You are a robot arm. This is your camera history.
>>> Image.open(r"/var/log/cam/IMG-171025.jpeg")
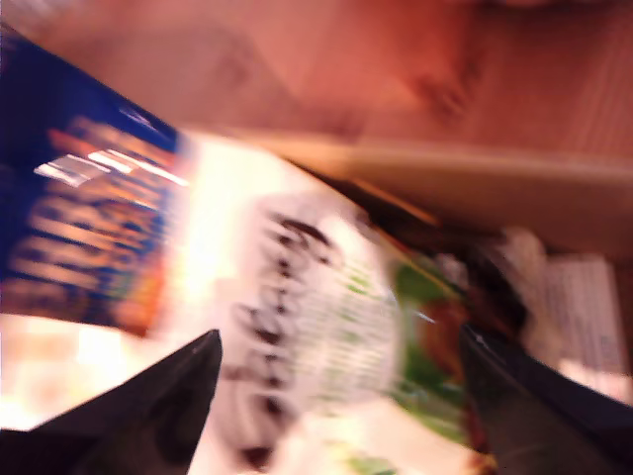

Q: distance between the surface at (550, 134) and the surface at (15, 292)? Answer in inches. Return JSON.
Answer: {"answer_in": 7.6}
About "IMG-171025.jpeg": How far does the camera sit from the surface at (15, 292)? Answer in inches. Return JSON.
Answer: {"answer_in": 5.1}
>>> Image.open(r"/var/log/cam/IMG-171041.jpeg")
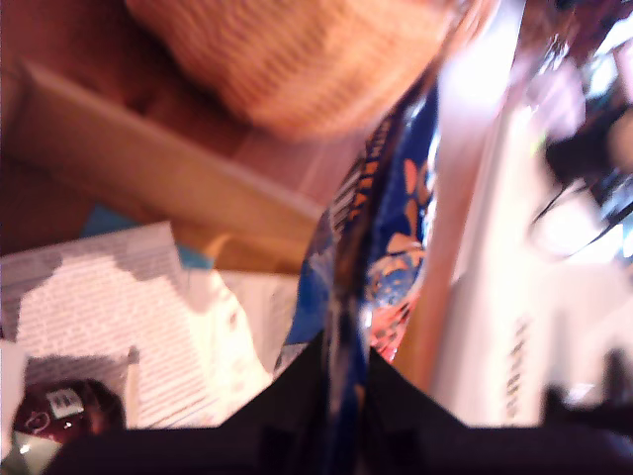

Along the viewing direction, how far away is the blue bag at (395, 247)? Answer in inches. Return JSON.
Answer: {"answer_in": 3.8}
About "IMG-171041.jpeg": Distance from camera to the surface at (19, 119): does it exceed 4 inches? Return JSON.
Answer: {"answer": true}
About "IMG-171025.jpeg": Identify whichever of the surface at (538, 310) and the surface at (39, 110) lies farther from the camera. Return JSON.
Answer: {"answer": "surface at (538, 310)"}
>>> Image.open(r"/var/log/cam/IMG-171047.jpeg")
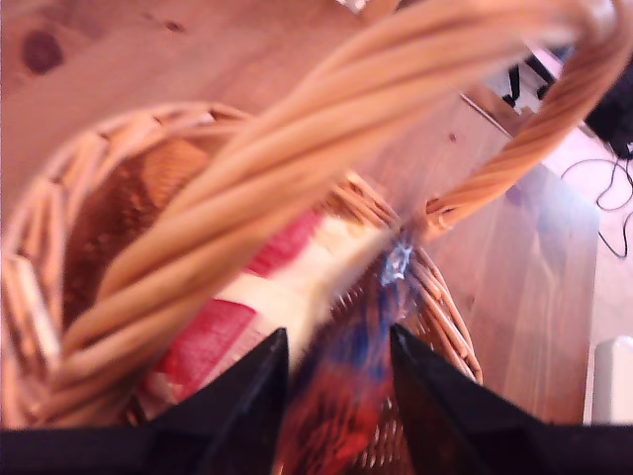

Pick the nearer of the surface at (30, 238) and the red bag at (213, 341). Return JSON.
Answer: {"answer": "surface at (30, 238)"}
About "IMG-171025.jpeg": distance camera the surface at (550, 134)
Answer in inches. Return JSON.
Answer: {"answer_in": 7.0}
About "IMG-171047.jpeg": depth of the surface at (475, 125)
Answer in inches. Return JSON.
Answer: {"answer_in": 20.5}
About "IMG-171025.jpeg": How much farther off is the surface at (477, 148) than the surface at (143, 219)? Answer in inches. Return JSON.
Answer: {"answer_in": 1.7}
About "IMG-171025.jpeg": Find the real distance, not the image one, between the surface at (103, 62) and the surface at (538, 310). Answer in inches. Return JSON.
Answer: {"answer_in": 10.0}
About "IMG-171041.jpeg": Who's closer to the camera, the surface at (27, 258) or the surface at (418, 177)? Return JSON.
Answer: {"answer": "surface at (418, 177)"}
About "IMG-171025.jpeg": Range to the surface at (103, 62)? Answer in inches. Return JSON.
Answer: {"answer_in": 10.0}
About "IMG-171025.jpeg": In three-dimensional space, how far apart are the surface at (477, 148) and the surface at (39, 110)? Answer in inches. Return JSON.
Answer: {"answer_in": 6.1}
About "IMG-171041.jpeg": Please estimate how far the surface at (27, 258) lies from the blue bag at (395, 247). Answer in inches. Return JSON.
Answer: {"answer_in": 5.9}
